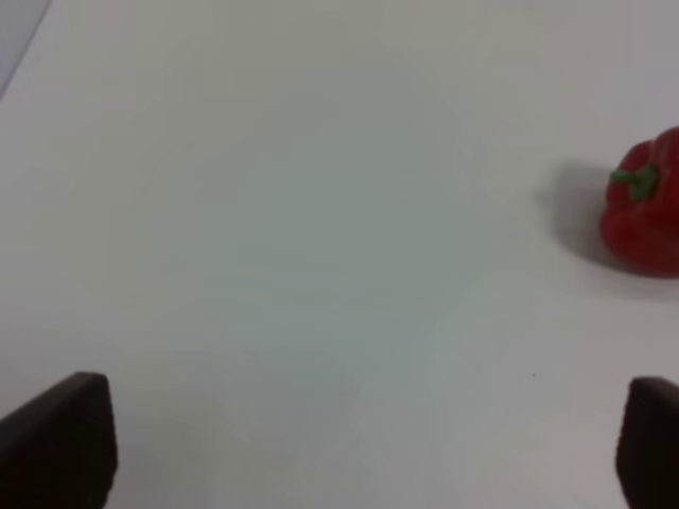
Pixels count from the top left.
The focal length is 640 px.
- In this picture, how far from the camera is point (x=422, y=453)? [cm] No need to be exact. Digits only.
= 30
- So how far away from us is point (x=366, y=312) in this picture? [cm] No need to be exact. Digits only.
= 34
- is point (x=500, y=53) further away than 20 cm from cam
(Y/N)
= Y
